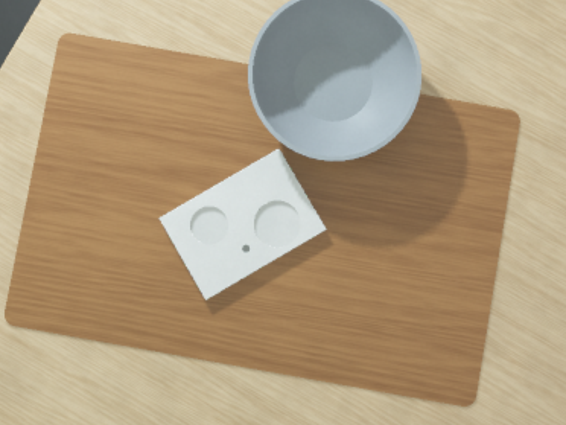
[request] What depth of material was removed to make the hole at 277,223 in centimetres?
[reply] 0.4
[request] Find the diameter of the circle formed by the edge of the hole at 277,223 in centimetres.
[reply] 5.0
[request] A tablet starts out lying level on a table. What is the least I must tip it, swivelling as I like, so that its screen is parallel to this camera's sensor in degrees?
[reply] 2
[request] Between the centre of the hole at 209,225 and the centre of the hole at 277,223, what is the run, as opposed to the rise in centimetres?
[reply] 7.2
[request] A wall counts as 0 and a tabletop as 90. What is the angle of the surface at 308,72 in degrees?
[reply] 90
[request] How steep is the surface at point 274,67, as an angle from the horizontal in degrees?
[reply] 41
